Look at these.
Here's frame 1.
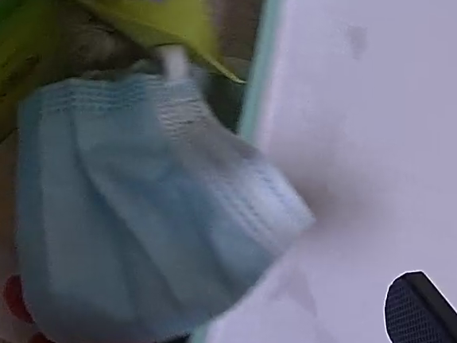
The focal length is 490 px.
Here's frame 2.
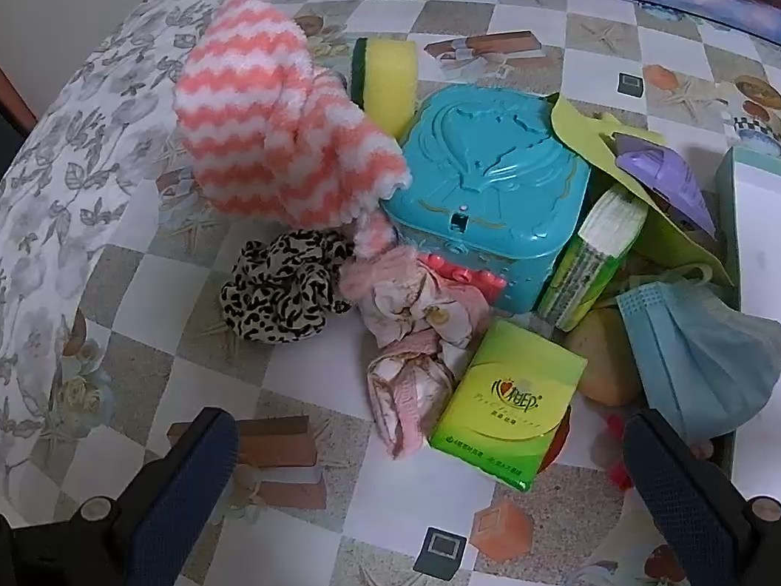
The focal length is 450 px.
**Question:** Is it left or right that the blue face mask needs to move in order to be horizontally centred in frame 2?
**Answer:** left

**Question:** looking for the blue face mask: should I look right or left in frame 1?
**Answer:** left

